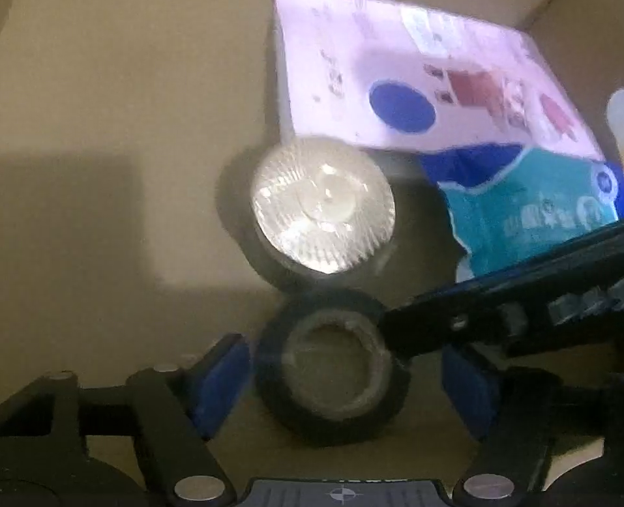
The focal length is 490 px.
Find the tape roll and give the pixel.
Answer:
(336, 375)

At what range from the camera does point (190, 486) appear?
0.064 metres

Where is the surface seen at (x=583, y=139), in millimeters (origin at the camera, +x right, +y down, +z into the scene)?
(154, -65, 242)

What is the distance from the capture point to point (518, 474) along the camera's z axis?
0.209ft

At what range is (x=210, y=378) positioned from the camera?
10.9cm

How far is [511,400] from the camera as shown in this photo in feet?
0.282

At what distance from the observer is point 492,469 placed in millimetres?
66

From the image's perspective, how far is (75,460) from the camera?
66 mm

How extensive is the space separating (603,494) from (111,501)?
6.9 centimetres

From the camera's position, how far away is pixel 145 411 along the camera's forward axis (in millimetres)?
84

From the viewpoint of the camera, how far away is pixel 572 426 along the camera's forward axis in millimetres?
80

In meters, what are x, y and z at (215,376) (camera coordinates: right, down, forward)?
(-0.023, 0.029, 0.111)
